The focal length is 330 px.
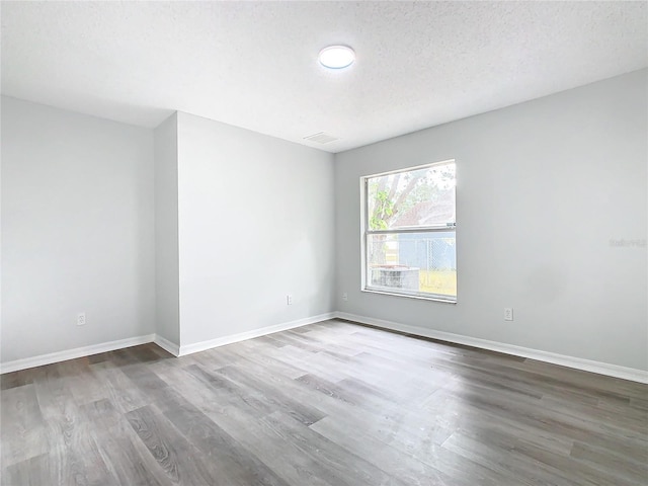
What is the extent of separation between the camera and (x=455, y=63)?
246 centimetres

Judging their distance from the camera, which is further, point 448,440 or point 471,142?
point 471,142

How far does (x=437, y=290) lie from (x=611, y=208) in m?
1.79

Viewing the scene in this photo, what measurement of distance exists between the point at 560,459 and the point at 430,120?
3.17 m

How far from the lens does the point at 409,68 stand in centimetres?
252

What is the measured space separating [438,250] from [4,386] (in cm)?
429

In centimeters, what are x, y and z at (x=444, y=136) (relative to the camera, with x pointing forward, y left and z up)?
(375, -139, 123)

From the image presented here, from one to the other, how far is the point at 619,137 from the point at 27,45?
449cm

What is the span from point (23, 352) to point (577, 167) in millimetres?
5327

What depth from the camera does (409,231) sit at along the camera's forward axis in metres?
4.18

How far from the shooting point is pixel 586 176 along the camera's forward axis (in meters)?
2.85

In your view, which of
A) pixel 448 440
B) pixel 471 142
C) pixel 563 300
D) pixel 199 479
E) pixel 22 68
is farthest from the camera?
pixel 471 142

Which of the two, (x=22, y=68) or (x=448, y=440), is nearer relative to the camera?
(x=448, y=440)

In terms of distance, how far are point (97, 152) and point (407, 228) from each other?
144 inches

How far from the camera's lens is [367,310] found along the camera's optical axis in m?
4.60

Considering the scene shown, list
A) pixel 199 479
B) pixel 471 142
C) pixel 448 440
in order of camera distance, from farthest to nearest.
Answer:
pixel 471 142, pixel 448 440, pixel 199 479

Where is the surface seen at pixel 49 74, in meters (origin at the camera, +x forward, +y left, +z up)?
(2.58, 2.18, 1.33)

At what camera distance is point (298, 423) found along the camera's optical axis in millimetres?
2074

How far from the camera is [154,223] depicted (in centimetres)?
388

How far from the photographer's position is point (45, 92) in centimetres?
290

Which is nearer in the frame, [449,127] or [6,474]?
[6,474]

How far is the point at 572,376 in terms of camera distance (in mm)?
2719

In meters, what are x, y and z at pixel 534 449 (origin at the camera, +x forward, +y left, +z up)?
(1.79, -1.16, -1.13)
